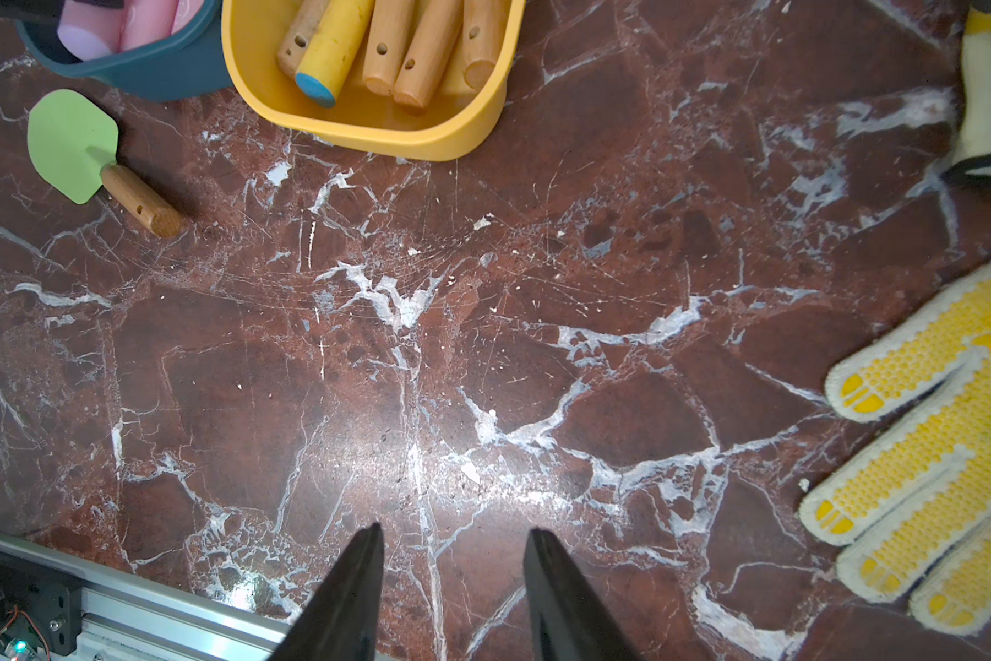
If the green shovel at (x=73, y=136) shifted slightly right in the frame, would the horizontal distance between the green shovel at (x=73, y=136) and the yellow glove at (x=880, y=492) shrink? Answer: Yes
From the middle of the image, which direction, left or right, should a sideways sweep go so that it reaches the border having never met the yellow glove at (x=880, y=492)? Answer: Left
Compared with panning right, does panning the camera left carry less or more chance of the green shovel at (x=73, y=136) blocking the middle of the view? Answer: More
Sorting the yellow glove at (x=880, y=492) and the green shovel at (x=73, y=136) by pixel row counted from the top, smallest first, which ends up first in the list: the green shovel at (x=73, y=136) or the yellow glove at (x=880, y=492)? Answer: The green shovel
